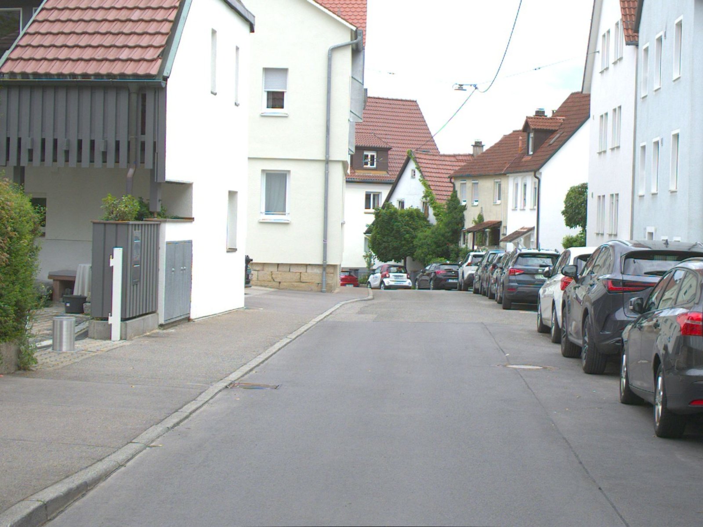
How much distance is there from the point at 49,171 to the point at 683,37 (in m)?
18.8

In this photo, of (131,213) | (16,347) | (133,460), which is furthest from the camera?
(131,213)

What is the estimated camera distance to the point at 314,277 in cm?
4339

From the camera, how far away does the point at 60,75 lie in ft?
76.4

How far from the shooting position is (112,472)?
9.51 metres

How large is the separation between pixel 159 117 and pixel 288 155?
66.9 feet

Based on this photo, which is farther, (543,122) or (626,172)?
(543,122)

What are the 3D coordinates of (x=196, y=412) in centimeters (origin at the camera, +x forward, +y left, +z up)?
(1307, 134, -128)

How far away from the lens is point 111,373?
16050 millimetres

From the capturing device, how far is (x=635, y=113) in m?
46.7

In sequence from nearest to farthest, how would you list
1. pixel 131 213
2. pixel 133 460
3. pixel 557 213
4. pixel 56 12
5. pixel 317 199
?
pixel 133 460
pixel 131 213
pixel 56 12
pixel 317 199
pixel 557 213

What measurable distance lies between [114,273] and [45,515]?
13285mm

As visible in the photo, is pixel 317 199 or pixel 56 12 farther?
pixel 317 199

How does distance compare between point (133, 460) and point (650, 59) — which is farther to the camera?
point (650, 59)

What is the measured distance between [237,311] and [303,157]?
15.4m

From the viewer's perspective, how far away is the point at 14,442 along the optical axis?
10564 mm

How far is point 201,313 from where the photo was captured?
24.6 m

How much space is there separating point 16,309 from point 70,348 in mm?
4280

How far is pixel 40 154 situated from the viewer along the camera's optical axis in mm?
23582

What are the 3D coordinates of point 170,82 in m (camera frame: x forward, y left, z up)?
(22.74, 2.73, 2.72)

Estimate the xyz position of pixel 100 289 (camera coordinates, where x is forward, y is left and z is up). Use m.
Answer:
(24.13, 4.01, -0.42)

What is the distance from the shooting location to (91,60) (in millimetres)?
23289

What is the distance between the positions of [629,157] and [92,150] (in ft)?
91.7
